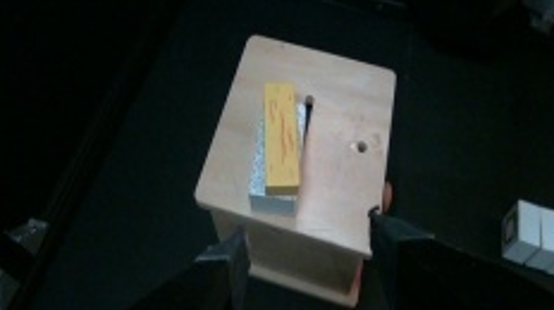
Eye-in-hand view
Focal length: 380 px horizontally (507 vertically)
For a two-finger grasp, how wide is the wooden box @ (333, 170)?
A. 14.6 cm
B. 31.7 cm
A
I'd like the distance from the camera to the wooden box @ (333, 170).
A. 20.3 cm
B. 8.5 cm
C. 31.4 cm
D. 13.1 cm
C
